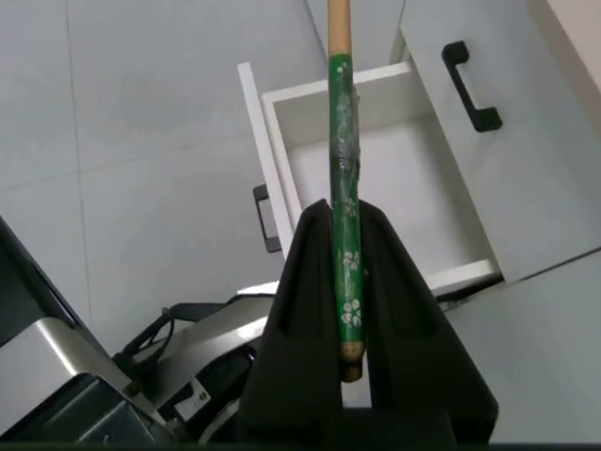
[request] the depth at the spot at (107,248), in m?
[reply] Approx. 1.089 meters.
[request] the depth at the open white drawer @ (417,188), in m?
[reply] Approx. 0.649 meters.
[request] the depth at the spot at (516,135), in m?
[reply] Approx. 0.376 meters.
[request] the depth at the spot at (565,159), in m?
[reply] Approx. 0.321 meters.
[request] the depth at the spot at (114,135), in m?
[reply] Approx. 1.161 meters.
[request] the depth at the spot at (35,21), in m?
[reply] Approx. 1.310 meters.
